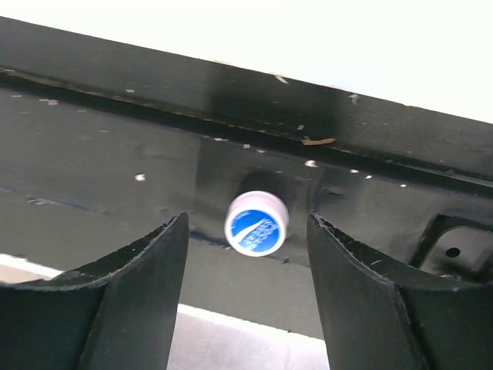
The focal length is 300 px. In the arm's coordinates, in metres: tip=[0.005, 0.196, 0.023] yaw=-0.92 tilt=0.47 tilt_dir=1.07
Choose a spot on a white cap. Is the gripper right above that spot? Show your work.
White cap: pixel (257, 219)
Spot straight below the gripper: (247, 220)
Error right in the picture ≈ 0.006 m
Error up in the picture ≈ 0.005 m
Picture right, in the arm's axes = (cos(yaw), sin(yaw)) = (cos(-0.92), sin(-0.92)) = (0.606, -0.796)
Picture up, in the arm's axes = (-sin(yaw), cos(yaw)) = (0.796, 0.606)
Move = error right × picture right + error up × picture up = 0.006 × (0.606, -0.796) + 0.005 × (0.796, 0.606) = (0.008, -0.002) m
Goal = tip + move = (0.005, 0.196) + (0.008, -0.002) = (0.013, 0.194) m
Distance to move = √(0.008² + (-0.002)²) = 0.008 m
Lined up (within 0.02 m)? 0.008 < 0.02, so yes
